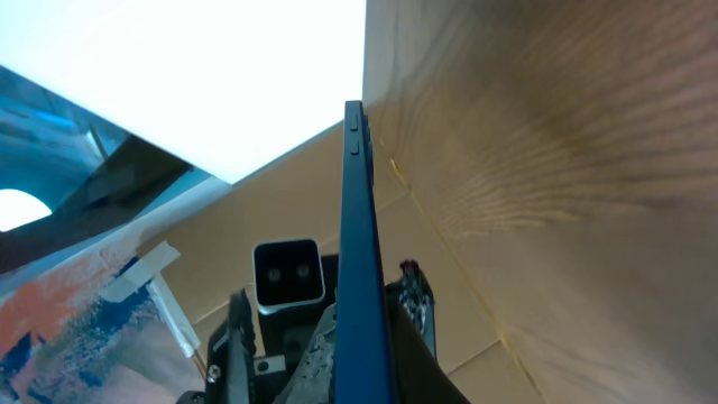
Q1. Tell me if the spot at pixel (68, 245) is beyond 180 cm from the camera.
A1. no

Q2. How far is the spot at pixel (604, 297) from where the picture was taken (centimetres)? No need to be exact.
A2. 34 cm

Q3. what is distance of the spot at pixel (324, 159) to the camera
(Unit: centimetres) No need to be exact.
A3. 84 cm

Q4. Tell me the distance from the camera to the spot at pixel (118, 199). (Unit: centimetres) No need to be exact.
A4. 74 cm

Q5. What depth does the camera see the spot at pixel (669, 332) at (centimetres)? No need to be exact.
A5. 29 cm

